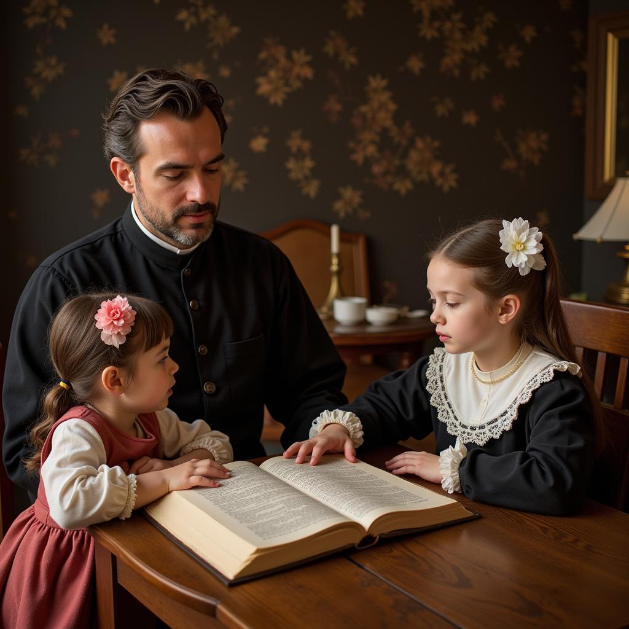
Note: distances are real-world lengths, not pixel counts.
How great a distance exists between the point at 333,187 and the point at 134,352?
280 cm

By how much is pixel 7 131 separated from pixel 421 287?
227 cm

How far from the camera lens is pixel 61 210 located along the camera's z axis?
11.6 feet

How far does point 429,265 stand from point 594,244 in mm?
3435

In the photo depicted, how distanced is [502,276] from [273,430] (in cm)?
225

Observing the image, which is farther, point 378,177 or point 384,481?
point 378,177

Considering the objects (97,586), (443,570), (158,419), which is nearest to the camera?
(443,570)

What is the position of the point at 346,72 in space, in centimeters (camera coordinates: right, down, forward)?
(17, -126, 406)

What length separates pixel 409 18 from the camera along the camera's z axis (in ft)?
13.6

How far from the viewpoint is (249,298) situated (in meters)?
1.98

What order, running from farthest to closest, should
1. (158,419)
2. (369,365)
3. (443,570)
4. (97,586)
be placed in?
(369,365)
(158,419)
(97,586)
(443,570)

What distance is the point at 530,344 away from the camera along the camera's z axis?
1.59 meters

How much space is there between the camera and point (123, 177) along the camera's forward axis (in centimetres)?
197

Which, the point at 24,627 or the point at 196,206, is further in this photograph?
the point at 196,206

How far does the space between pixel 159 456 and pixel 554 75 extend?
379cm

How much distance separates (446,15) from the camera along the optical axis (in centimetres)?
421

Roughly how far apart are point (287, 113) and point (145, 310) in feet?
8.82

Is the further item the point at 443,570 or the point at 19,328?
the point at 19,328

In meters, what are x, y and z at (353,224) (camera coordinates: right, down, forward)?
(0.21, -0.49, 4.21)

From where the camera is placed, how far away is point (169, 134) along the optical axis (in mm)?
1813

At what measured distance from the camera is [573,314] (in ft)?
5.77

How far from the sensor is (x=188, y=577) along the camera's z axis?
1.06 m

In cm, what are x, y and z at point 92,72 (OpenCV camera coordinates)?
(-100, -109, 352)
